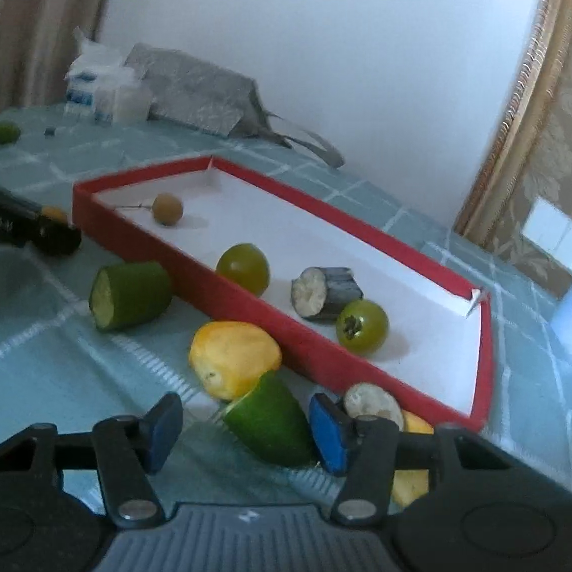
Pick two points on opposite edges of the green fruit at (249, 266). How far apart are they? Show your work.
Physical size ≈ 3.2 cm
Endpoints: (225, 252), (269, 278)
Size in the image = sqrt((269 - 225)^2 + (278 - 252)^2) = 51 px
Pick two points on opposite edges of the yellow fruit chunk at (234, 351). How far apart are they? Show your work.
Physical size ≈ 4.0 cm
Endpoints: (200, 379), (262, 329)
Size in the image = sqrt((262 - 200)^2 + (379 - 329)^2) = 80 px
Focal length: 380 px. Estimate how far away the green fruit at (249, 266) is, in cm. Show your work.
Depth = focal length * physical size / size in the image = 380 * 3.2 / 51 = 23.8 cm
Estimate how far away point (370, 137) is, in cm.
74.0
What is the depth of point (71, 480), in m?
0.119
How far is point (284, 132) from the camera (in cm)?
70.5
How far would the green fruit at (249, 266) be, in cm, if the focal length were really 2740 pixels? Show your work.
Depth = focal length * physical size / size in the image = 2740 * 3.2 / 51 = 171.9 cm
